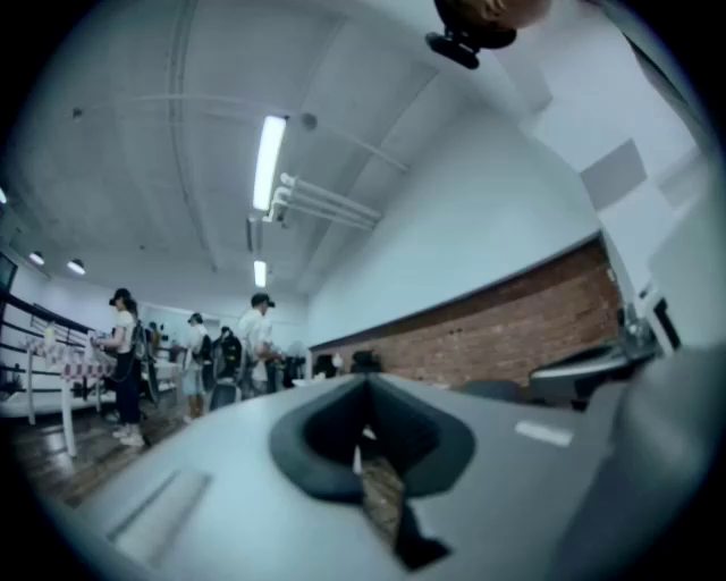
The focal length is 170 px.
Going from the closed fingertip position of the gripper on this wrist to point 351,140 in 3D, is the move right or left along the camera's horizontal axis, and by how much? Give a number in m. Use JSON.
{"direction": "left", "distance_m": 0.128}

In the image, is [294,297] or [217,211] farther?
[294,297]

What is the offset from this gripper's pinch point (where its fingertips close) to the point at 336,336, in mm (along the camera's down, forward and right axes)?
(718, 2632, -452)

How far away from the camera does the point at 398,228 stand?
1.763m

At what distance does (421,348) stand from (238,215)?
10.605ft

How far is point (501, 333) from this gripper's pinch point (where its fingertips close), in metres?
1.194

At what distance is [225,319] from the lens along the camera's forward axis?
3.367m

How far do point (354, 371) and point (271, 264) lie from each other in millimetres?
2772

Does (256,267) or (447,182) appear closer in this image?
(447,182)

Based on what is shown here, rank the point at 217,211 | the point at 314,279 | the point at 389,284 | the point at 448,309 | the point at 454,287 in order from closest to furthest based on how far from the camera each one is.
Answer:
the point at 454,287
the point at 448,309
the point at 389,284
the point at 217,211
the point at 314,279

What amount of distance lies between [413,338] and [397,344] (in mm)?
230

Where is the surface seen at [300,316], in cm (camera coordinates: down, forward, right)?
(71.1, 444.1, -171.4)

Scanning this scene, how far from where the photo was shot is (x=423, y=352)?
141.1 cm

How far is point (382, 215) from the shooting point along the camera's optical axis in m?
2.085

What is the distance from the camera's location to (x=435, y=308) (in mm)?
1386

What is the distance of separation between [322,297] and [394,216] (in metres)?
2.393

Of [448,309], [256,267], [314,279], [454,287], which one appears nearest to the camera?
[454,287]

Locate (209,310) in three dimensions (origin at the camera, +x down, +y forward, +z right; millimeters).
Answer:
(483, 3197, -3626)

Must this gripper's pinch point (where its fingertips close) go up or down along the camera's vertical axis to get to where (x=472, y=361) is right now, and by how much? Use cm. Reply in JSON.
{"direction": "down", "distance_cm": 44.9}

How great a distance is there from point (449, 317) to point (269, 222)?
2.337m

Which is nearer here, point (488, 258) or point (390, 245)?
point (488, 258)

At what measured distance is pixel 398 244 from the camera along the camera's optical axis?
5.677ft

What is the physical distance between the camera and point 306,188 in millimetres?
1630

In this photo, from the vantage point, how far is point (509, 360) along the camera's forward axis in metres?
0.808

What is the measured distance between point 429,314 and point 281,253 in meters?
2.386

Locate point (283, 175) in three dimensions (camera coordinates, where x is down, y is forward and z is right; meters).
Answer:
(-1.189, 1.473, -0.829)

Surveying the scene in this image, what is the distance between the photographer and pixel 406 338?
1620 mm
